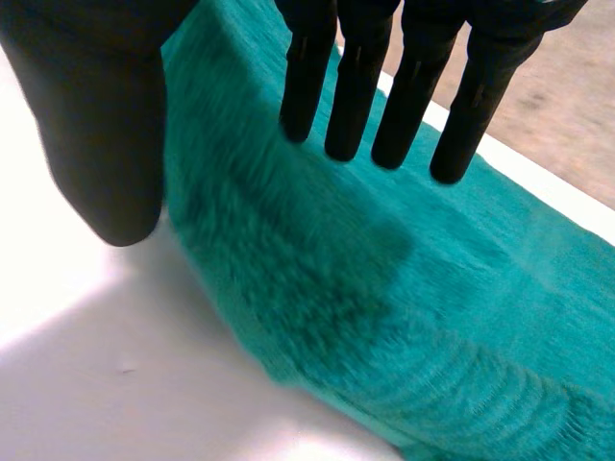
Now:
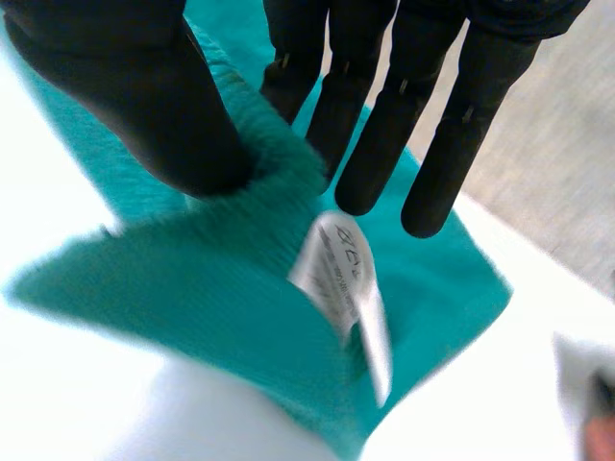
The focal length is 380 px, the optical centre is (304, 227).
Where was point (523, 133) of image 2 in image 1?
[597, 105]
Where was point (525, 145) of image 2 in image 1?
[599, 116]
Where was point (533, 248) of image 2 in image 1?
[606, 208]
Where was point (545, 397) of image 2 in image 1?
out of view
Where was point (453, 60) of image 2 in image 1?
hidden
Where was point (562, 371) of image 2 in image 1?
out of view
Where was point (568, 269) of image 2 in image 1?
out of view
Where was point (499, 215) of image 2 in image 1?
[571, 181]
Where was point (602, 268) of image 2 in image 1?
out of view
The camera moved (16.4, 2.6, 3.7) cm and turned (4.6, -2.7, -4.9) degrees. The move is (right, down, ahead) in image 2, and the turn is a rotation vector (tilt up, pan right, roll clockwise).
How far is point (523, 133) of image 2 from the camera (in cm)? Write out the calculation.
In image 1: (597, 105)
Lens distortion: small
Corrected for the turn = (597, 105) rotated by (-4.6, 2.7, 4.9) degrees = (629, 160)
Disparity in x = 629 − 523 = 106 px
Pixels from centre = 629 − 304 = 325 px
Depth = (focal length × move right − pixels from centre × move ahead) / disparity = (380 × 16.4 − 325 × 3.7) / 106 = (6232 − 1202.5) / 106 = 5029.5 / 106 = 47.4 cm
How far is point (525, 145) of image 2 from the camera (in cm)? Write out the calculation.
In image 1: (599, 116)
Lens distortion: small
Corrected for the turn = (599, 116) rotated by (-4.6, 2.7, 4.9) degrees = (631, 171)
Disparity in x = 631 − 525 = 106 px
Pixels from centre = 631 − 304 = 327 px
Depth = (focal length × move right − pixels from centre × move ahead) / disparity = (380 × 16.4 − 327 × 3.7) / 106 = (6232 − 1209.9) / 106 = 5022.1 / 106 = 47.4 cm
